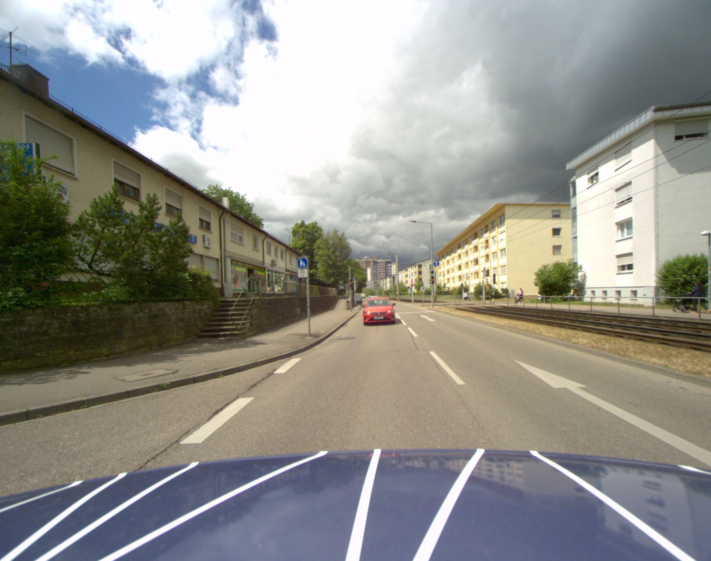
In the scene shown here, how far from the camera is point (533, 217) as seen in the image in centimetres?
4441

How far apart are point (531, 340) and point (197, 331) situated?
11.2m

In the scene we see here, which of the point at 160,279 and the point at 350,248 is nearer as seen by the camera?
the point at 160,279

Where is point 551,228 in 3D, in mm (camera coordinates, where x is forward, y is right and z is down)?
(44043, 29405, -7720)

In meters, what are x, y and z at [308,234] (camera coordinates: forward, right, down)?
(54.19, -7.96, -7.81)

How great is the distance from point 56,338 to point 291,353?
16.3 ft

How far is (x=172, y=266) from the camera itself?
9.81 m

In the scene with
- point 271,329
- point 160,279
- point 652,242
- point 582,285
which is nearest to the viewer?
point 160,279

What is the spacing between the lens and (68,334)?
707 centimetres

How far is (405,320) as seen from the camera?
18.8 m

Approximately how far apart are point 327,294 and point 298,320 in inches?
600

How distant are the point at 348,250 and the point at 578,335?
39.5m

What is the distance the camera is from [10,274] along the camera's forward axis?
696 cm

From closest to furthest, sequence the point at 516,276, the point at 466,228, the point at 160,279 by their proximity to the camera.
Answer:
the point at 160,279 < the point at 516,276 < the point at 466,228

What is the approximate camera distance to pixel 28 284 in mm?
6689

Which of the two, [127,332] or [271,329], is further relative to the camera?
[271,329]

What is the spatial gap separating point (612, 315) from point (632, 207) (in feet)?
34.0

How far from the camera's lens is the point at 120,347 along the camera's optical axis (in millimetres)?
7967

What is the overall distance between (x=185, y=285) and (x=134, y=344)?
3.24 meters

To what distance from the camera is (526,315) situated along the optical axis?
18.0m

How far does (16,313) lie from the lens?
6457 mm

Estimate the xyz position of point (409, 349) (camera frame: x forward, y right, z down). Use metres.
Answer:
(9.14, 1.67, 2.13)

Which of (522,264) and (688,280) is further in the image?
(522,264)
